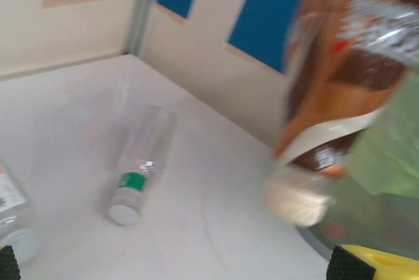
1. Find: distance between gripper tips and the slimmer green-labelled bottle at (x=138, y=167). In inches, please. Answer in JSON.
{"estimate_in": 12.9}
